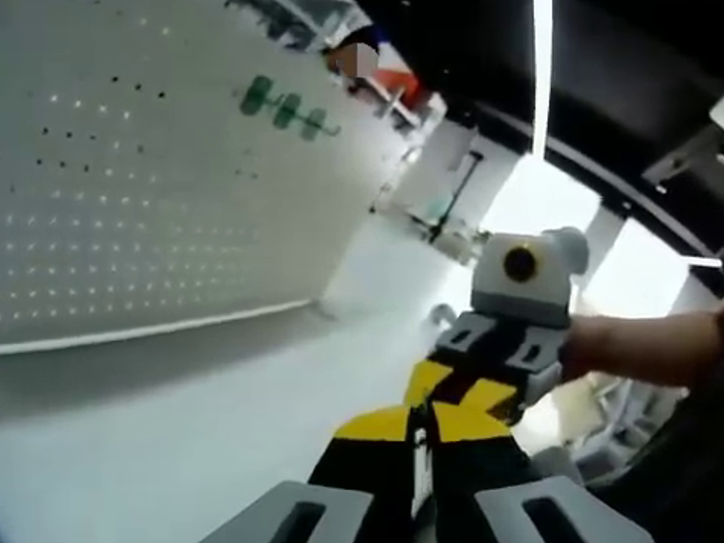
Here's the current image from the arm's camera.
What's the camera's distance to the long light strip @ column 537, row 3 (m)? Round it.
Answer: 1.37
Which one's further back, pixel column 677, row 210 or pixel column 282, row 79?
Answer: pixel column 677, row 210
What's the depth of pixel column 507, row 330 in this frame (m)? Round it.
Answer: 0.20
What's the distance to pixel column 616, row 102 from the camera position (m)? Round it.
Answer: 2.15
